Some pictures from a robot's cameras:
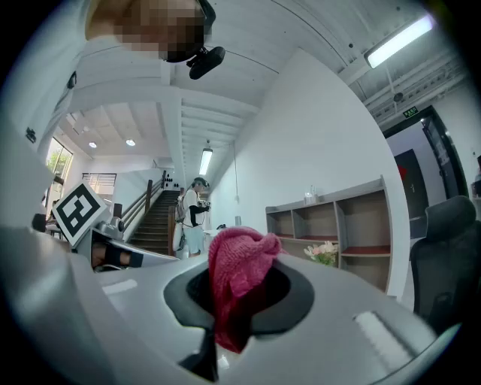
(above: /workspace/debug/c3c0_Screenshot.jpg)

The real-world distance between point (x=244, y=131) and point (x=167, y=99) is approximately 138cm.
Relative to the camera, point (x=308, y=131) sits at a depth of 78cm.
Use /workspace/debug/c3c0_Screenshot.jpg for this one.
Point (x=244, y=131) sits 198cm from the camera.
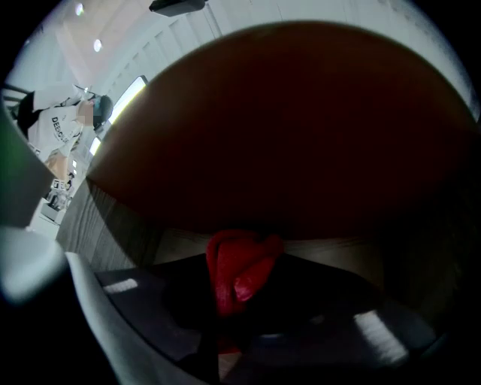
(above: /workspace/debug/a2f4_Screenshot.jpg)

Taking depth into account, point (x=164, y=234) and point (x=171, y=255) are 4cm apart.
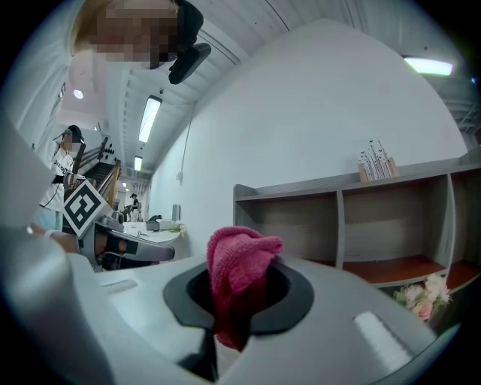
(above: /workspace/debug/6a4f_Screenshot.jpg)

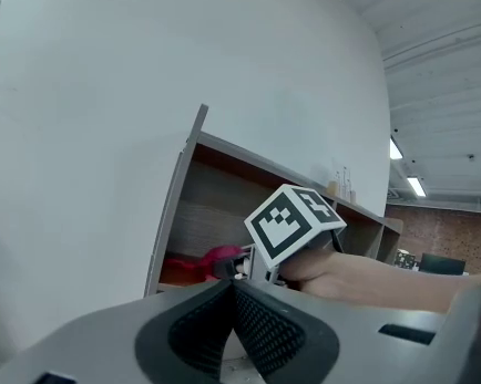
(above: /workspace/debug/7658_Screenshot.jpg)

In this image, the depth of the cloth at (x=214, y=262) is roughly 25cm.
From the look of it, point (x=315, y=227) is 14cm from the camera.
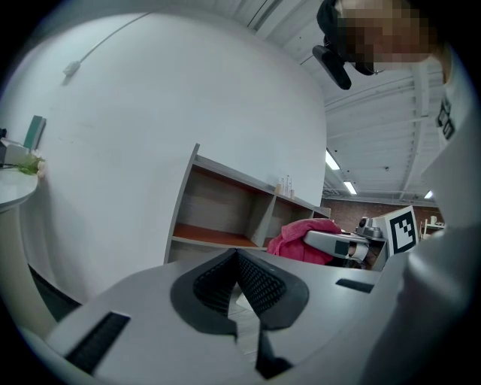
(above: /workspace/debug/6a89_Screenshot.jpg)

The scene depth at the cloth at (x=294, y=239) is 17cm.
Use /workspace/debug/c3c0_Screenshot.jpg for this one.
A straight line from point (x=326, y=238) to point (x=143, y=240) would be 374cm long.
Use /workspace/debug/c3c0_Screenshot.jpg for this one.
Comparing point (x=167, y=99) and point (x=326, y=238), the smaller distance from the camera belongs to point (x=326, y=238).
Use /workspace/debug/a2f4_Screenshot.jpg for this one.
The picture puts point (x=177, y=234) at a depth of 15cm.
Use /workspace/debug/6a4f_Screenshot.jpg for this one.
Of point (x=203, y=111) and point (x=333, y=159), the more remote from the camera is point (x=203, y=111).
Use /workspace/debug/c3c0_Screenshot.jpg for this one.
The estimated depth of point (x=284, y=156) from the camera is 105cm.
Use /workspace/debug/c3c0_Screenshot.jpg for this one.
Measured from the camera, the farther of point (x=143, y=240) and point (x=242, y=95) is point (x=143, y=240).
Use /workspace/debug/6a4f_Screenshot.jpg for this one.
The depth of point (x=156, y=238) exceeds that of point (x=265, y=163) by 12cm.
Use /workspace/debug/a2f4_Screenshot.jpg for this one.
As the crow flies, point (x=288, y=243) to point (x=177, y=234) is 14cm.
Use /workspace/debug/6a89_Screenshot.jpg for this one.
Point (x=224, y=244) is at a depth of 35cm.
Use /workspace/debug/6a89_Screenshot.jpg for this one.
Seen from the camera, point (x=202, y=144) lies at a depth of 43cm.
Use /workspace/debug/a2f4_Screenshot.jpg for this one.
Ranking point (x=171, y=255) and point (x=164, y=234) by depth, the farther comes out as point (x=164, y=234).
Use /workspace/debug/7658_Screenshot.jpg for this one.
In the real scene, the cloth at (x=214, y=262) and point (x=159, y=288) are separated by 9cm, point to point.
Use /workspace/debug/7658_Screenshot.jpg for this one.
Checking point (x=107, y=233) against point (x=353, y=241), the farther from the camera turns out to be point (x=353, y=241).
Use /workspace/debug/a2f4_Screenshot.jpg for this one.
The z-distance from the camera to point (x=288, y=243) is 11cm.
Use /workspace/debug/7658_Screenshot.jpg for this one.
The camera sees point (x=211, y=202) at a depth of 36cm.
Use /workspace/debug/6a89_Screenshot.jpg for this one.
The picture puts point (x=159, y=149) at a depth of 36cm.
